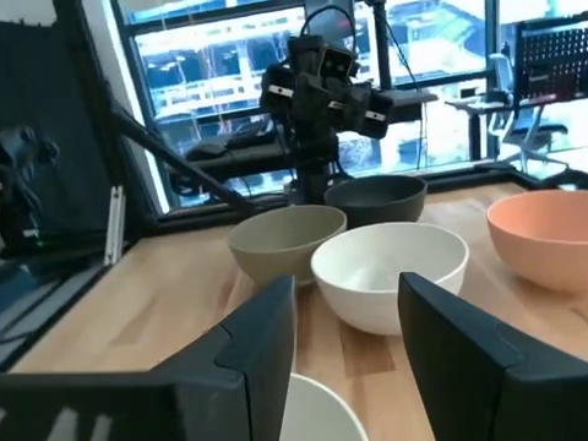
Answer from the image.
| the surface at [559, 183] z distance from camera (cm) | 63 |
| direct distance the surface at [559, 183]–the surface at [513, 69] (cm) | 193 |
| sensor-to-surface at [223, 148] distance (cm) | 117 |
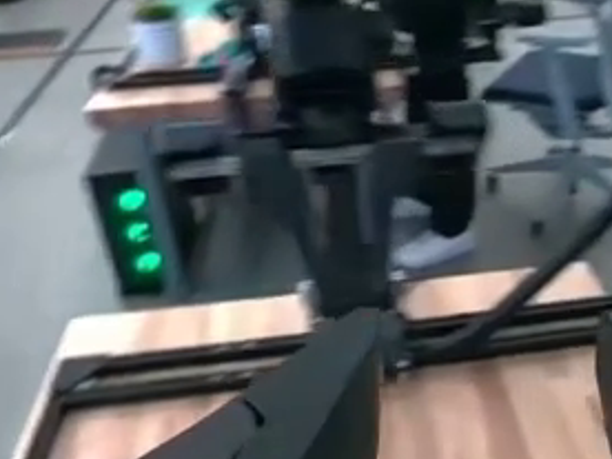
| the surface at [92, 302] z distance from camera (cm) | 274 |
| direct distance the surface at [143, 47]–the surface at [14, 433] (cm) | 116 |
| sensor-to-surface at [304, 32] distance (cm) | 38 |
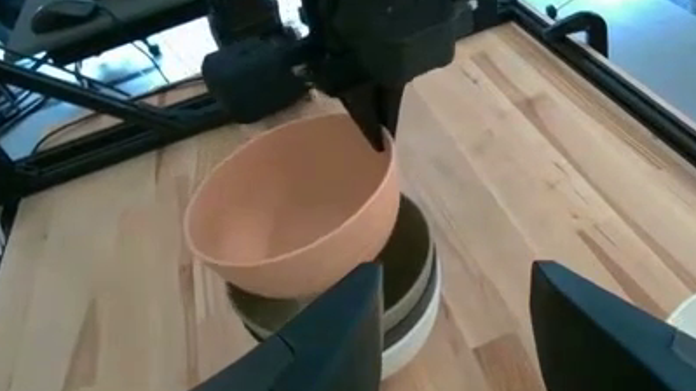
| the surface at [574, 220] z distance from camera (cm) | 51 |
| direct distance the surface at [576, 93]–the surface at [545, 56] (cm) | 10 |
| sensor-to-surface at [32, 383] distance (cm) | 56 |
